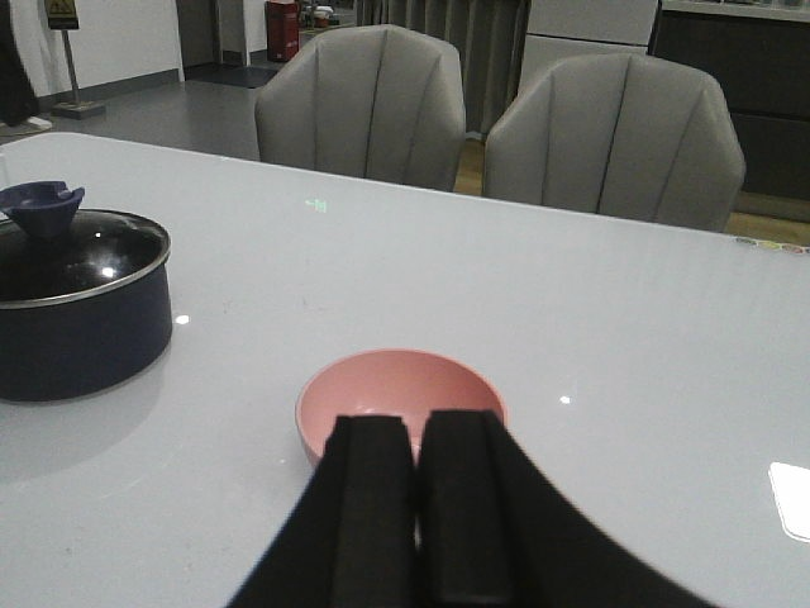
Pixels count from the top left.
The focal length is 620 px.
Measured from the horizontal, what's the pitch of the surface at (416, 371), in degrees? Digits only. 65
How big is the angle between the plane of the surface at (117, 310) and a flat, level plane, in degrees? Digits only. 82
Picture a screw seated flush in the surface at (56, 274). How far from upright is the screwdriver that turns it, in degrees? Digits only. 10
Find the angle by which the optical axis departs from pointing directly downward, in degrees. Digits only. 61
